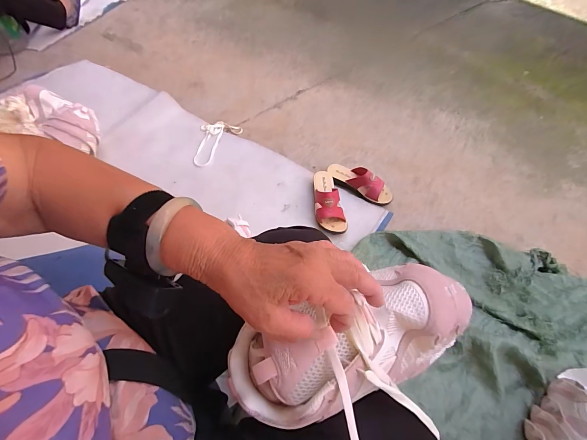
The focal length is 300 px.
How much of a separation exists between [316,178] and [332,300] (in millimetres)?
798

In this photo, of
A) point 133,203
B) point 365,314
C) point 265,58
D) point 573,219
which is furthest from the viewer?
point 265,58

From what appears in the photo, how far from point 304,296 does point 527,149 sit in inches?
52.83

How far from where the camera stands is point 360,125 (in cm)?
123.6

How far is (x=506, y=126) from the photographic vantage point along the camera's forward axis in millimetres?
1256

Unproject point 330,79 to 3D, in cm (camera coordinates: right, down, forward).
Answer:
(16.3, -62.8, 136.2)

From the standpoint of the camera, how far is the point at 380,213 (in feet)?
3.139

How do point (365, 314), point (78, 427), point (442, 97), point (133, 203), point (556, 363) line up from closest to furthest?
1. point (78, 427)
2. point (133, 203)
3. point (365, 314)
4. point (556, 363)
5. point (442, 97)

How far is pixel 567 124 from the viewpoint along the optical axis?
1.257 m

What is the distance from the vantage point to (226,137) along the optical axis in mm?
1151

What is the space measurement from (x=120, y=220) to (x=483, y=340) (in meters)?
0.789

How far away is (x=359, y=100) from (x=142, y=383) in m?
1.266

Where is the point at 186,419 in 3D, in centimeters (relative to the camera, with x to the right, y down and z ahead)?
(-10.5, 19.6, 30.1)

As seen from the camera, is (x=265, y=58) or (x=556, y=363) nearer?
(x=556, y=363)

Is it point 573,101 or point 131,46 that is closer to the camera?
point 573,101

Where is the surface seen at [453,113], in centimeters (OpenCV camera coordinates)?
(66.7, -44.4, 127.3)

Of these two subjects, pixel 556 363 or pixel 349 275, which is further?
pixel 556 363

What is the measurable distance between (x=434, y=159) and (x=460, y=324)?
36.29 inches

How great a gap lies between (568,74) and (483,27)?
55.4 centimetres

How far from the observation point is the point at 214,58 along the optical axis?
4.877 feet

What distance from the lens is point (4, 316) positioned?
17.6cm

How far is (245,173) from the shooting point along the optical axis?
41.73 inches

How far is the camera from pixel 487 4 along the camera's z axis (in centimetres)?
192.8
